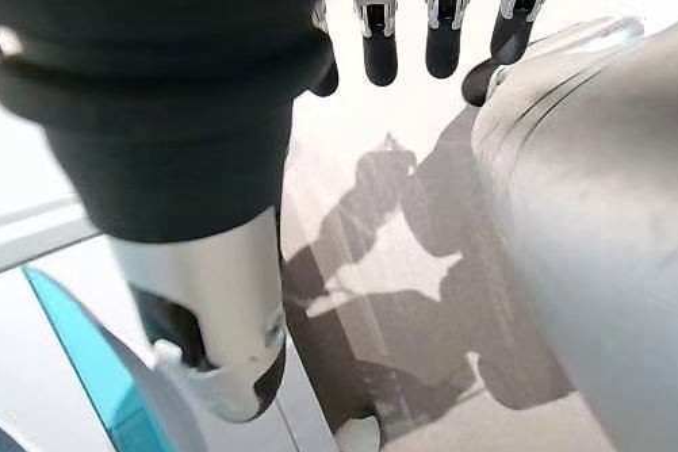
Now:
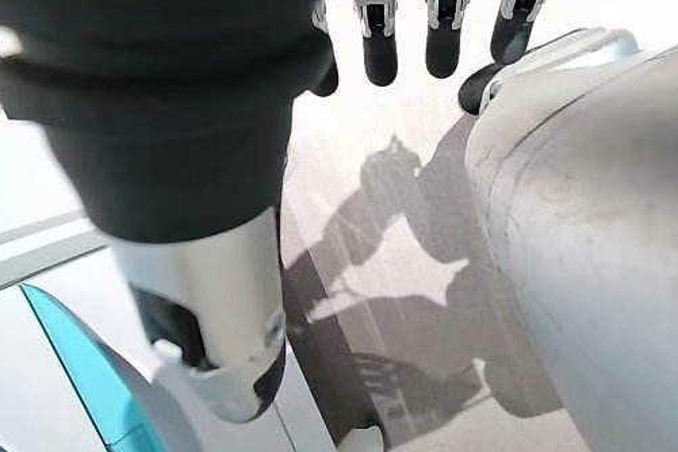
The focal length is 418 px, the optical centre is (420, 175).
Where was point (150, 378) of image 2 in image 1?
[151, 365]
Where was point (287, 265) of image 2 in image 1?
[287, 258]
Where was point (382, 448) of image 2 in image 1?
[378, 439]
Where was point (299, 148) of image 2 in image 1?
[300, 139]
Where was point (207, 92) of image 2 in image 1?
on the gripper
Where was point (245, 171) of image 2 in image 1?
on the gripper
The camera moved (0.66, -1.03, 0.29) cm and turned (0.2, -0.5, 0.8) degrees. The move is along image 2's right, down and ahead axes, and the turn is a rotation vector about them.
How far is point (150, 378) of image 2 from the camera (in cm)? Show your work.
Match in image 1: (151, 365)
Lens distortion: small
Without the rotation = (151, 365) rotated by (-0.2, 0.5, -0.8) degrees = (158, 369)
Disparity in y = 369 - 378 = -9 px, too small to triangulate
Depth ≈ 47.4 cm
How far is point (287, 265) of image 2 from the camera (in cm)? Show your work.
Match in image 1: (287, 258)
Lens distortion: small
Without the rotation = (287, 258) rotated by (-0.2, 0.5, -0.8) degrees = (292, 261)
Disparity in x = 292 - 287 = 5 px, too small to triangulate
Depth ≈ 85.2 cm
